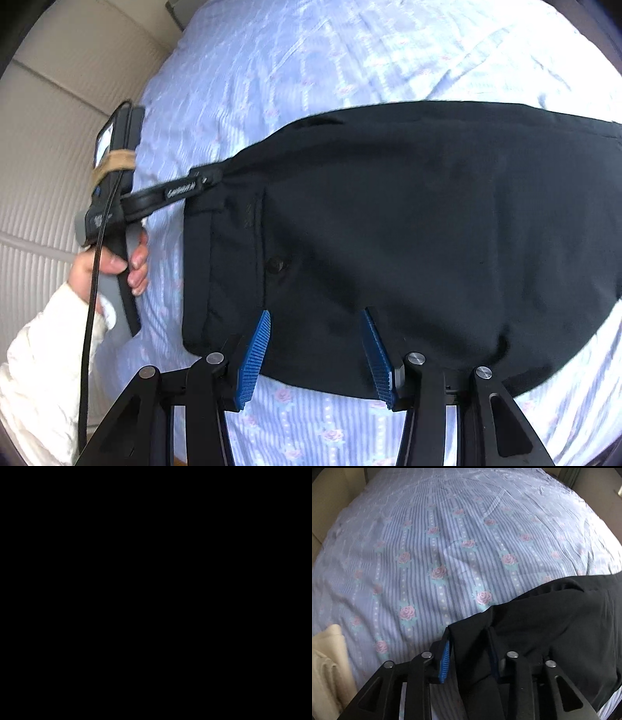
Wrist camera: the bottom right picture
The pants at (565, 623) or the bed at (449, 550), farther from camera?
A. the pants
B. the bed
B

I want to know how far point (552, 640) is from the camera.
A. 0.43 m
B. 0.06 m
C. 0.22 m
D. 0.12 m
D

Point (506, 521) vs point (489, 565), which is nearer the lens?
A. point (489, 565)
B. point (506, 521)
A

